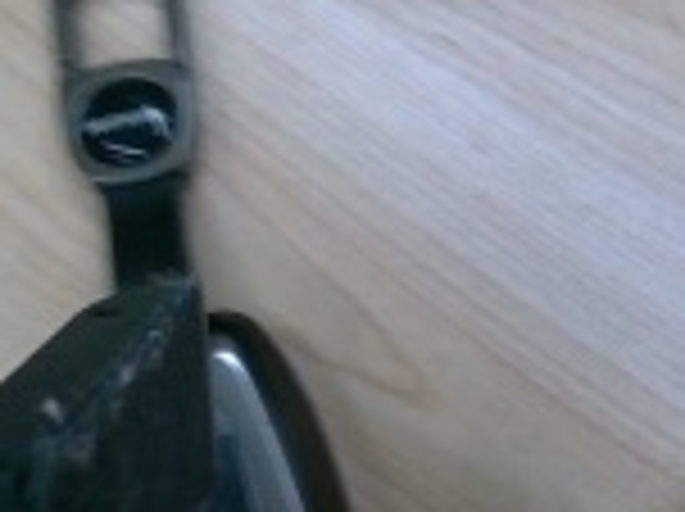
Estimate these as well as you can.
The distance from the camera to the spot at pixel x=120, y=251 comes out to 154 mm.
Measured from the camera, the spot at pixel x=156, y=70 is 163 mm away.
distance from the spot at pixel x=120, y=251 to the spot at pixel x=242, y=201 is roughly 22 mm
